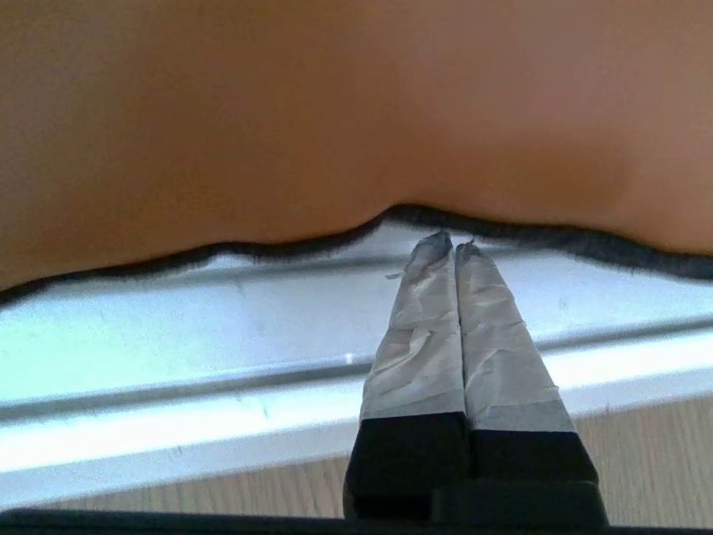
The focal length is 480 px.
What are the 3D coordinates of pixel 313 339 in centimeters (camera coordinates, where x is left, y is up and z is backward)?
(1.6, -2.9, -19.6)

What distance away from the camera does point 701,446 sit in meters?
0.283

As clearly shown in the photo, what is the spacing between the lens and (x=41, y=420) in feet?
0.629

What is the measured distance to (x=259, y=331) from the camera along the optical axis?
19.9 centimetres

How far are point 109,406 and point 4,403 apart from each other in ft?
0.115

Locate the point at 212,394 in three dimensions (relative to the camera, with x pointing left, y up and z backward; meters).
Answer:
(0.057, -0.051, -0.200)

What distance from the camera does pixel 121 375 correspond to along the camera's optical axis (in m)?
0.196

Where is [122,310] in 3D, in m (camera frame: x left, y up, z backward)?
(0.089, -0.017, -0.196)

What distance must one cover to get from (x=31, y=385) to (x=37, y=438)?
0.020 meters

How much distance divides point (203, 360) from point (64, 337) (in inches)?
1.99

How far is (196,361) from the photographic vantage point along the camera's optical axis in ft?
0.656

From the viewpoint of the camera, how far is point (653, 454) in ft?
0.915

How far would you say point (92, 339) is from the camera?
195 millimetres

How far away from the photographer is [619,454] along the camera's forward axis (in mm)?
275

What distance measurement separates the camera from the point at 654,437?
279 millimetres

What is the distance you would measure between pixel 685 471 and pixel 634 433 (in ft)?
0.145

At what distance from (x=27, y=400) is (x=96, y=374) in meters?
0.025

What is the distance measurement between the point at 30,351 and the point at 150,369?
0.042 metres
